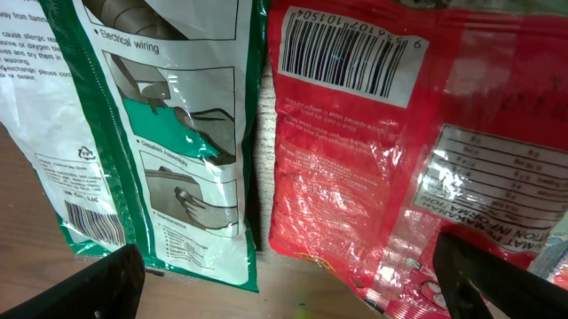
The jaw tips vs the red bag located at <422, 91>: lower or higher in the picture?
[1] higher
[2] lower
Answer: [2] lower
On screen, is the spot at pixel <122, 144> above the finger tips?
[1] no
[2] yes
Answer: [2] yes
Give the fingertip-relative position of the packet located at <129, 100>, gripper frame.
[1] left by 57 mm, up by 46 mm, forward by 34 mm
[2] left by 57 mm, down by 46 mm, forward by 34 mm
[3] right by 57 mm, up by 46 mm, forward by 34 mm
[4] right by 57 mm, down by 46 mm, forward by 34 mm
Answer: [1] left by 57 mm, up by 46 mm, forward by 34 mm
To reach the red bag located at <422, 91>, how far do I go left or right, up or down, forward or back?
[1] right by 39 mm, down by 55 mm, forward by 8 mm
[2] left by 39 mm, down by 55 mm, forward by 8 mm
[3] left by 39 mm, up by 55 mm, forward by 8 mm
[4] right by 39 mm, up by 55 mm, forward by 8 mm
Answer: [4] right by 39 mm, up by 55 mm, forward by 8 mm
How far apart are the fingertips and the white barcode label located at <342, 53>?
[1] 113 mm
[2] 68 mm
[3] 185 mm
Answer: [2] 68 mm
